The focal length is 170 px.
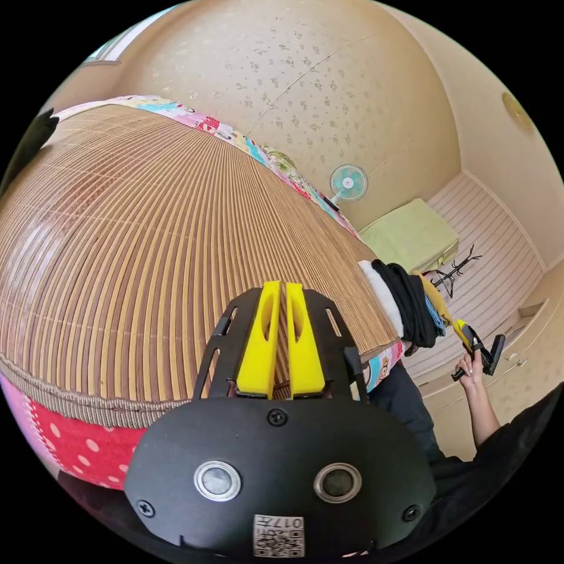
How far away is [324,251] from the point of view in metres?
0.399

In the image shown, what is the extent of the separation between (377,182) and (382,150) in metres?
0.366

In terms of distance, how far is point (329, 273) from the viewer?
336 mm

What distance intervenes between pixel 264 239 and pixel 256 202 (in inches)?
4.35

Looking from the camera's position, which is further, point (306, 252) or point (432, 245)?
point (432, 245)

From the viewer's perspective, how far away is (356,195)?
47.91 inches

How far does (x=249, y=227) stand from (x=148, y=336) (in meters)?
0.191

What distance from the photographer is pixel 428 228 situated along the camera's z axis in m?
1.471

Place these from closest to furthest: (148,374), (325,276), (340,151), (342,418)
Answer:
1. (342,418)
2. (148,374)
3. (325,276)
4. (340,151)

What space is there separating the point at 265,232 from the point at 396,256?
1962mm

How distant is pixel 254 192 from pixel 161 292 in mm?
299

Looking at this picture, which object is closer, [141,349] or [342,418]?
[342,418]

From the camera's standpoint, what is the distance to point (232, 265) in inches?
6.68

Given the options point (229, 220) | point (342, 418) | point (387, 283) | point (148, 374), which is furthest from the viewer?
point (387, 283)

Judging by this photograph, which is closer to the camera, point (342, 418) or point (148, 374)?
point (342, 418)

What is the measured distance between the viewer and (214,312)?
0.412 ft

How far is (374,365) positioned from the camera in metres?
0.262

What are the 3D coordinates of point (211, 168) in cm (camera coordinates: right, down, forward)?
(-13.9, -22.4, 27.3)

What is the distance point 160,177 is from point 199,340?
218 mm

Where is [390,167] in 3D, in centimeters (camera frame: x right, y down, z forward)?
(112.4, -121.5, 130.4)

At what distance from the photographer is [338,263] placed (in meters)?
0.418

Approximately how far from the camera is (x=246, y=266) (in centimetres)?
18.4

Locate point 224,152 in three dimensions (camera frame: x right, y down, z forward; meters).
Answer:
(-0.168, -0.374, 0.388)
